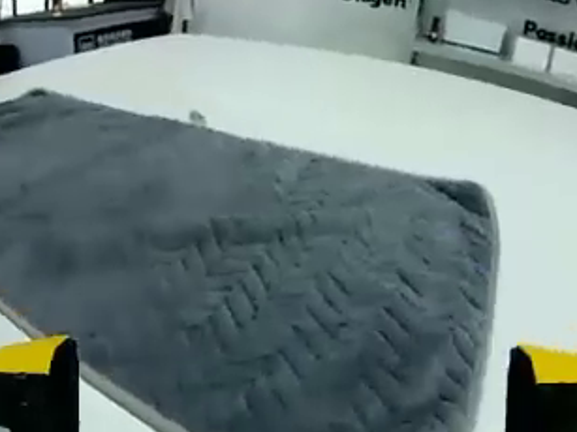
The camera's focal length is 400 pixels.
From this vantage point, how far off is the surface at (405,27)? I'd say 241.0 cm.
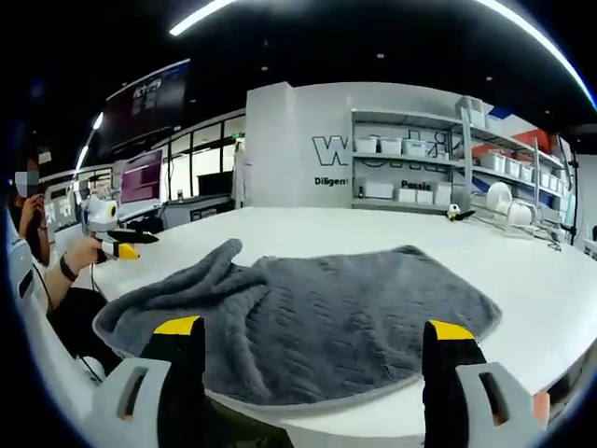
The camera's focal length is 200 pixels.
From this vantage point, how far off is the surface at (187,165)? I'd say 402.8 cm.
